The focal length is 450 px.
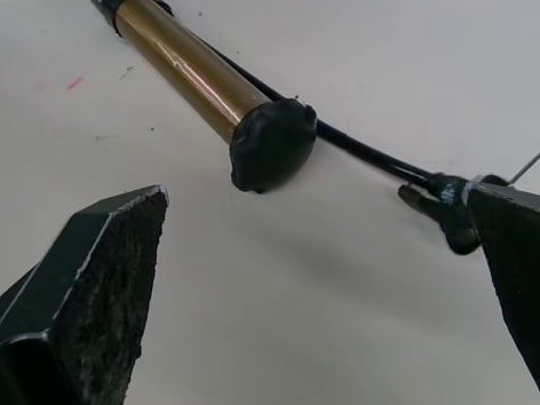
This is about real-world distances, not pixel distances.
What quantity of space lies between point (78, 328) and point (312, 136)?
0.161m

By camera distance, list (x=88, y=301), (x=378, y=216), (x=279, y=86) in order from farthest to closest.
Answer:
(x=279, y=86) > (x=378, y=216) > (x=88, y=301)

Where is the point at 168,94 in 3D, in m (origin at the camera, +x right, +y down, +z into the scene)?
(-0.059, -0.063, 0.256)

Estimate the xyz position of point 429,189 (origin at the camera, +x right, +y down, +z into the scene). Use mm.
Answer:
(74, -6, 203)

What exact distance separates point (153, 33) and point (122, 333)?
0.700 feet

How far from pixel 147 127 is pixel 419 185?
0.144 m

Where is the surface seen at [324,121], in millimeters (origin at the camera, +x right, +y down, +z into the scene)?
(30, -44, 239)

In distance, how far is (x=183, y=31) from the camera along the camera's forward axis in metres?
0.250

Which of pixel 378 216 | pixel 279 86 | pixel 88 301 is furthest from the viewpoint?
pixel 279 86

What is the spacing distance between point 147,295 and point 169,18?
21.4cm

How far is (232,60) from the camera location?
0.269 metres

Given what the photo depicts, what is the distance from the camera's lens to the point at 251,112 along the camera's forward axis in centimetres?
20.3

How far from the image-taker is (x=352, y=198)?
207 millimetres

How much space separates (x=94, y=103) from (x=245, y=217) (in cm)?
12.0

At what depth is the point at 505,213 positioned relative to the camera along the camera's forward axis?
0.085 meters

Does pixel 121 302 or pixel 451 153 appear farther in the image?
pixel 451 153

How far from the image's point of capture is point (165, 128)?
239 mm

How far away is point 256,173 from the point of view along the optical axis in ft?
0.668

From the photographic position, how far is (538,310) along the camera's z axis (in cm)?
7.5

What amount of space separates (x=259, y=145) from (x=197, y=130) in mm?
54

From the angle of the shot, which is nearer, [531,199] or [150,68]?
[531,199]

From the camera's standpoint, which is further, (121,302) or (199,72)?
(199,72)

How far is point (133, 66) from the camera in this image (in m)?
0.270
